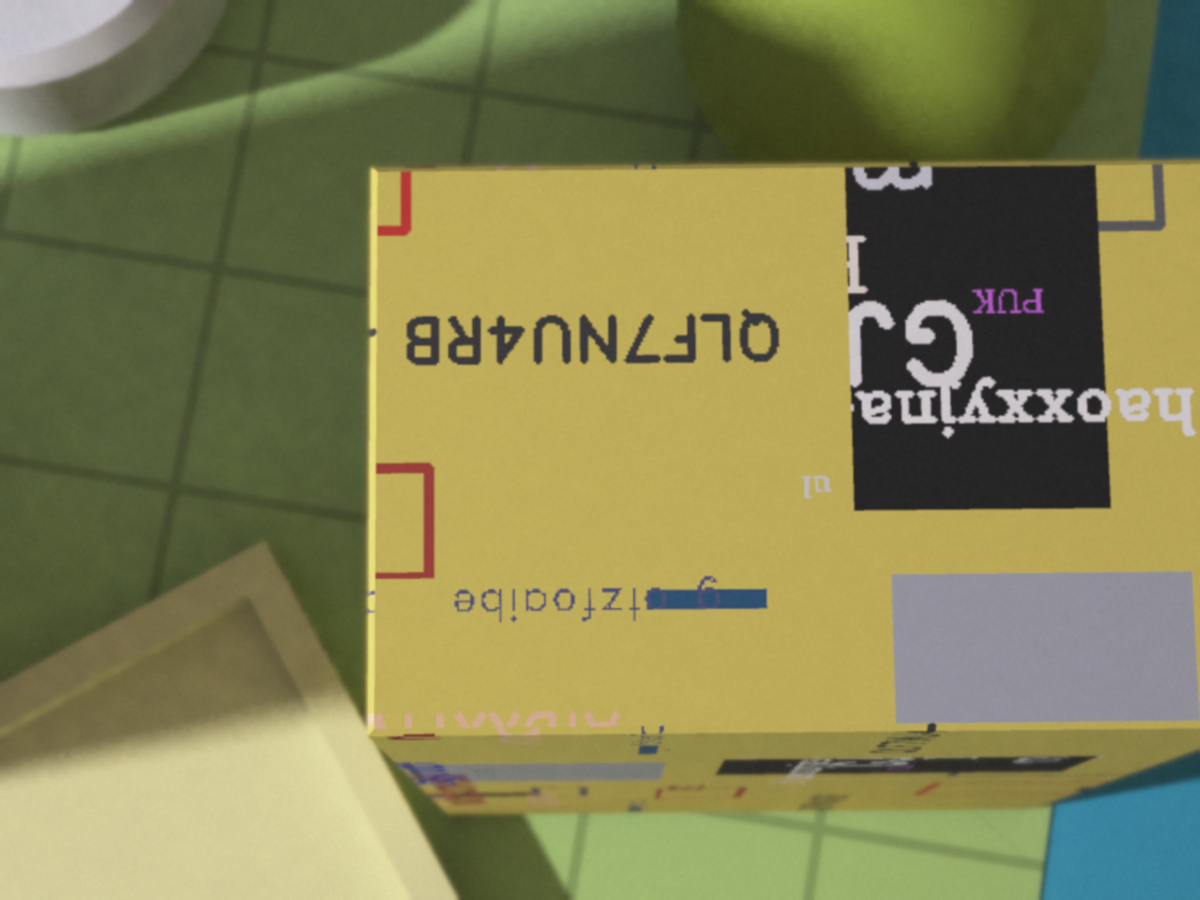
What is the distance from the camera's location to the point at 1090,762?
1.150ft

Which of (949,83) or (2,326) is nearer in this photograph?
(949,83)

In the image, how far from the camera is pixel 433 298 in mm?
308

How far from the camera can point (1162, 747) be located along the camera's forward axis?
0.327 metres

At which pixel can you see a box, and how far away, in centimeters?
[783, 483], 30.4 centimeters

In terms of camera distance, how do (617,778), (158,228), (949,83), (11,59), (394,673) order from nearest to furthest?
1. (394,673)
2. (617,778)
3. (949,83)
4. (11,59)
5. (158,228)

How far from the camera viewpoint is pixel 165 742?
459 mm

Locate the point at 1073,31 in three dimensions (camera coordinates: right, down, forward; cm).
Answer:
(7.5, -6.6, 42.9)

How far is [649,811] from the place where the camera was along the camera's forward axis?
1.491 feet

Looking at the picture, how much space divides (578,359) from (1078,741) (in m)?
0.074

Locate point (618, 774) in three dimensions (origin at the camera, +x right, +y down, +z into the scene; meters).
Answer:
(0.002, 0.044, 0.364)

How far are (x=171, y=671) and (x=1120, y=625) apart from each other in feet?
0.680

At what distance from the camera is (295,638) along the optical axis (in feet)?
1.492

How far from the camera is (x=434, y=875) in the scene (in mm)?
447

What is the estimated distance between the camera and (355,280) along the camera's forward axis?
0.477 m

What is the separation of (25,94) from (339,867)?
5.52 inches

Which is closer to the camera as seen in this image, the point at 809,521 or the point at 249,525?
the point at 809,521

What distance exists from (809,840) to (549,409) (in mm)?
173
